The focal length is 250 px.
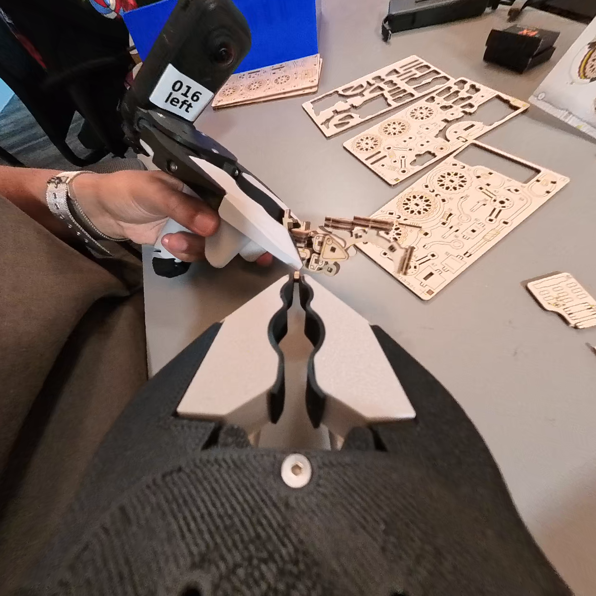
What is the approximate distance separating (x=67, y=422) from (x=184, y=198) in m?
0.157

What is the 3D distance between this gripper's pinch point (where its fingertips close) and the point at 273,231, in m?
0.035

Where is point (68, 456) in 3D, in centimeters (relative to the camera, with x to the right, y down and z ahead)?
(-13.1, 9.1, 14.3)

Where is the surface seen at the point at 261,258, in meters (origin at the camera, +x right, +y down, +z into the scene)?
(-0.032, -0.035, 0.222)

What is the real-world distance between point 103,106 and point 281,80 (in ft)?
2.813

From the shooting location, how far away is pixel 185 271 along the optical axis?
242 millimetres

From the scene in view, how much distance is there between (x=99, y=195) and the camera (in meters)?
0.199

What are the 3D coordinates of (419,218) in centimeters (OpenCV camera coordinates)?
(10.8, -7.1, 22.2)

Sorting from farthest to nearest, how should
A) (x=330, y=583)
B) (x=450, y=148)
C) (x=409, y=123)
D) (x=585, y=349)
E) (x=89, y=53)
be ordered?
(x=89, y=53)
(x=409, y=123)
(x=450, y=148)
(x=585, y=349)
(x=330, y=583)

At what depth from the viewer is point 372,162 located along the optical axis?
0.871 ft

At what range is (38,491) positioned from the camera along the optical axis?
130 mm

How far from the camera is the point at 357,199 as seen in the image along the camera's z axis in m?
0.250

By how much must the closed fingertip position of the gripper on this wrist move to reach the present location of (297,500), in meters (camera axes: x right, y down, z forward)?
(0.000, 0.052, -0.107)

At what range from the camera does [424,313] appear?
18.6 cm

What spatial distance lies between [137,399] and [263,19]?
512mm

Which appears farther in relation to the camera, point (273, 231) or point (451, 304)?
point (451, 304)

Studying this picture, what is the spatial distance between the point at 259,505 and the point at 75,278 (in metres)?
0.215

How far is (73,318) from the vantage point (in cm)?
16.8

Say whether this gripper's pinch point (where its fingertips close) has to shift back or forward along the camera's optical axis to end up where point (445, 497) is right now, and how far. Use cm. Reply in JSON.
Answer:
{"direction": "back", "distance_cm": 10.6}

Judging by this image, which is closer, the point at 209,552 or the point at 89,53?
the point at 209,552

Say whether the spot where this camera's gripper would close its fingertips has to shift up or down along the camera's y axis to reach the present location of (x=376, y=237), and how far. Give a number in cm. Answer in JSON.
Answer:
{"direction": "up", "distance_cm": 4.0}

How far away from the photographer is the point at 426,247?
20.7 centimetres

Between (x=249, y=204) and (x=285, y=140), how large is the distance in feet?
0.685

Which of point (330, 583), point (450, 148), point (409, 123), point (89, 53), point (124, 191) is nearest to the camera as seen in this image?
point (330, 583)

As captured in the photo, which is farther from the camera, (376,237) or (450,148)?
(450,148)

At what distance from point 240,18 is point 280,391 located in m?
0.231

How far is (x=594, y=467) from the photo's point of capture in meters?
0.131
